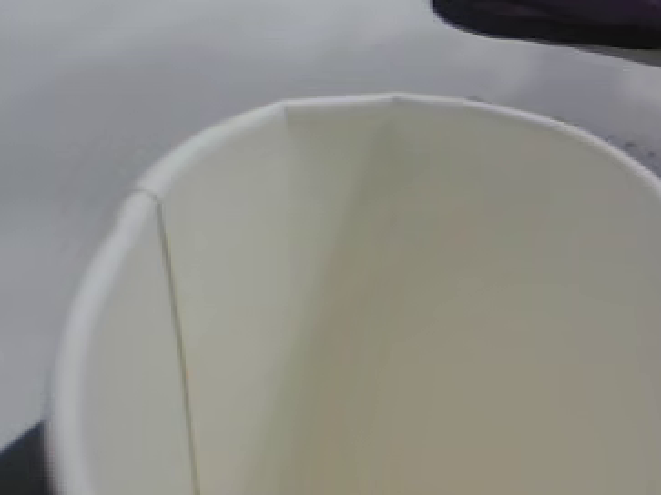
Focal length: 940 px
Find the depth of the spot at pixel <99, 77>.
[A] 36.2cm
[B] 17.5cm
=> [A]
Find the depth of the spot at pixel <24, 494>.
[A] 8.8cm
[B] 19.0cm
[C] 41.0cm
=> [A]
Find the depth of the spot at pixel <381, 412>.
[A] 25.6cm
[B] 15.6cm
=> [B]
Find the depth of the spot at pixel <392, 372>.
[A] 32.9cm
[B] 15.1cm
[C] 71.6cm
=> [B]
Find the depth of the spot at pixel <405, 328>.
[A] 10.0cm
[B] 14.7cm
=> [B]
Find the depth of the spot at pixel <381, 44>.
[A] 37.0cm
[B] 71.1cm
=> [A]
